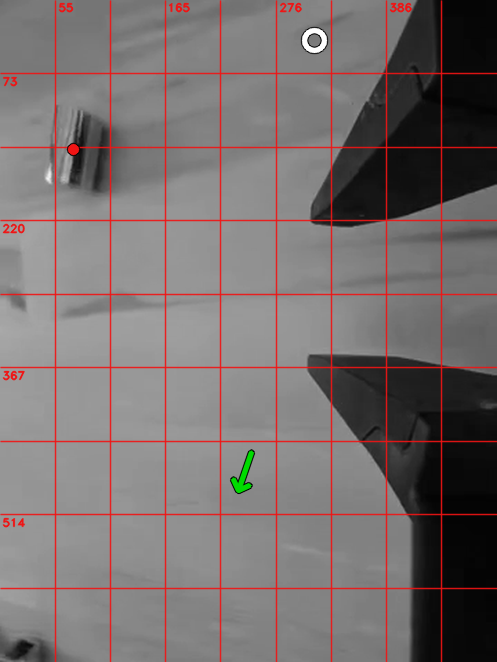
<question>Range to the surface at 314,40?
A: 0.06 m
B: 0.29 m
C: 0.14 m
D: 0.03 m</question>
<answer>C</answer>
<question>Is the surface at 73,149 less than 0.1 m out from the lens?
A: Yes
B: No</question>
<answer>B</answer>
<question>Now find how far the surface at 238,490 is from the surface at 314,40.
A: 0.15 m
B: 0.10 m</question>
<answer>A</answer>
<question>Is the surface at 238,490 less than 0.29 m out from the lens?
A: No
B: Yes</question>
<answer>B</answer>
